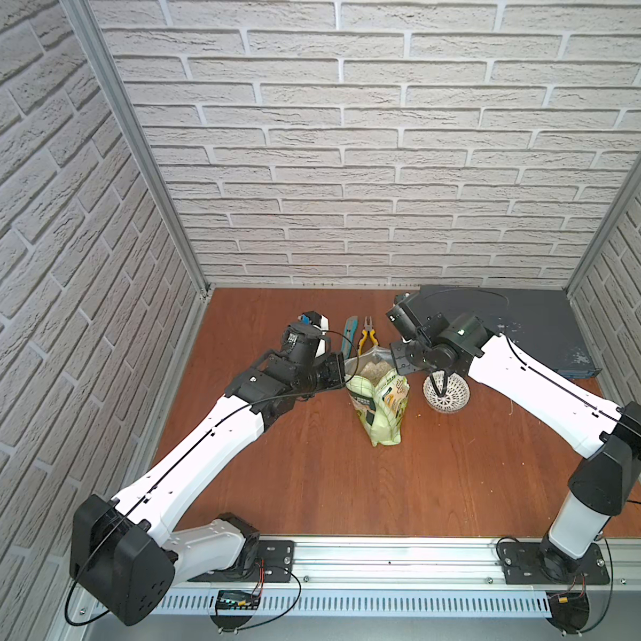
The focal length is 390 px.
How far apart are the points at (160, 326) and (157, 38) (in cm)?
64.9
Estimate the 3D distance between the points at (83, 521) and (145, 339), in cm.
63.9
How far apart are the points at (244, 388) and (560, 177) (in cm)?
91.9
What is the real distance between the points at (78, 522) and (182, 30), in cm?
85.2
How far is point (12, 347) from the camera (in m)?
0.59
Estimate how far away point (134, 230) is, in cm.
90.9
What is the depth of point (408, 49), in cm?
76.7
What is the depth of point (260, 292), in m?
1.24
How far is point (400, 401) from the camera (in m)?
0.86
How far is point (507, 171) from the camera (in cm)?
97.1
